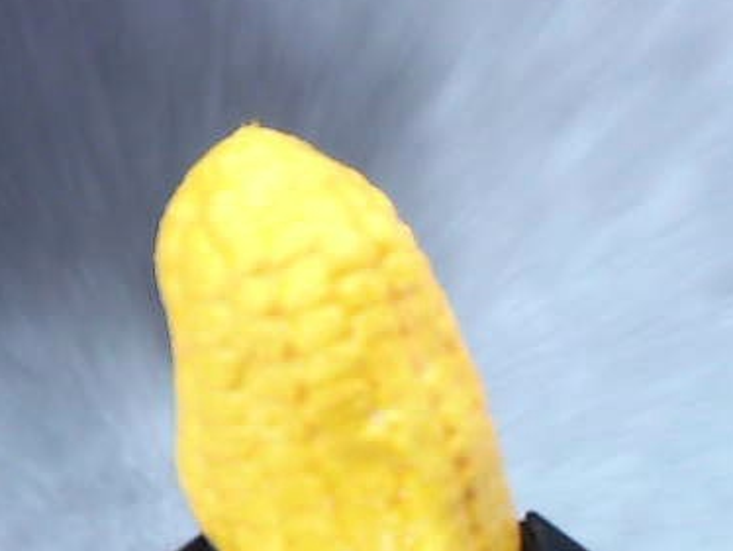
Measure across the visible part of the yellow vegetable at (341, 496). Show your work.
Physical size: about 3.9 cm
Opposite edges: (207, 532), (499, 456)
Size in the image = sqrt((499 - 207)^2 + (532 - 456)^2) = 302 px
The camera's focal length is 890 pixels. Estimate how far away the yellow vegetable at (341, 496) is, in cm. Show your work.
Distance = focal length * physical size / size in the image = 890 * 3.9 / 302 = 11.5 cm
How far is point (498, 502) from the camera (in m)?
0.12
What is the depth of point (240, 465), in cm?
10.8
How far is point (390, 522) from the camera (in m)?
0.11
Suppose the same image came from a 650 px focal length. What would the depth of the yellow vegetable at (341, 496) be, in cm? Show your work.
Distance = focal length * physical size / size in the image = 650 * 3.9 / 302 = 8.4 cm
